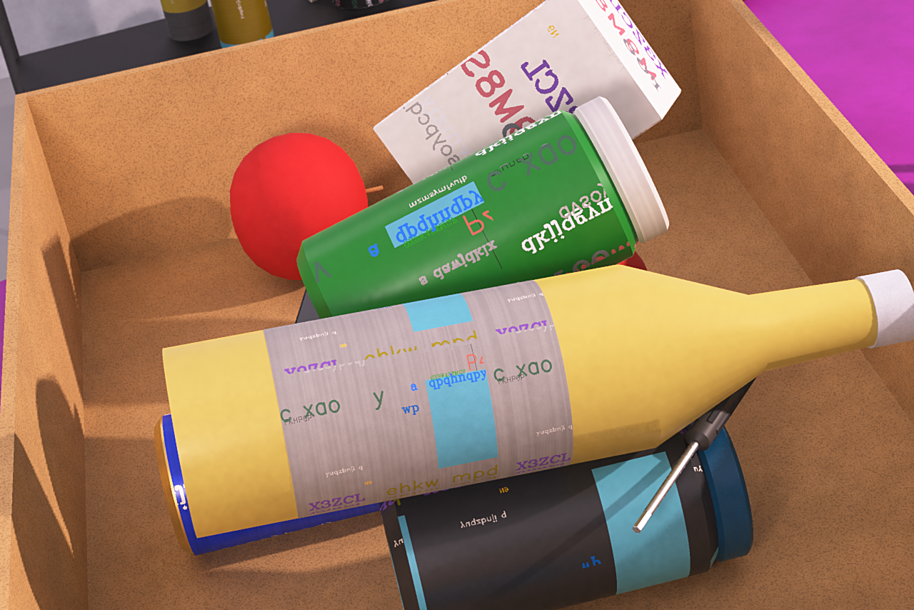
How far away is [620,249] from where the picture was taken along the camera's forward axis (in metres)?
0.800

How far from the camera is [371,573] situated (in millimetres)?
835

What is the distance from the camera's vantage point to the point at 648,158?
1125 mm

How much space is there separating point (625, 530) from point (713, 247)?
0.304 meters

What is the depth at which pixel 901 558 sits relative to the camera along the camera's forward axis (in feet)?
2.585

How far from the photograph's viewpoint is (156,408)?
97.8 cm

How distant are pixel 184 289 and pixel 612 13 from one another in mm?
320

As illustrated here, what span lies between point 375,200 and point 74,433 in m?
0.273

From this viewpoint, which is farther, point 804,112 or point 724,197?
point 724,197

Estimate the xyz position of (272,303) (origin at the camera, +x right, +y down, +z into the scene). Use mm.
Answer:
(-104, -1, 1051)

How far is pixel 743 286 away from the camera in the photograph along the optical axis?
987mm

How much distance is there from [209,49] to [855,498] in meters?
1.716

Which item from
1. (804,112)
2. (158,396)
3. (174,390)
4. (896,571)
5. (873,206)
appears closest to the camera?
(174,390)

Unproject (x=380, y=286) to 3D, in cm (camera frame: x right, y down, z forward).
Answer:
(-3.2, -0.8, 78.7)

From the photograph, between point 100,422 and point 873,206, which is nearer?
point 873,206

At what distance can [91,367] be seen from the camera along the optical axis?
1.023 metres

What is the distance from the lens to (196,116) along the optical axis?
3.548ft
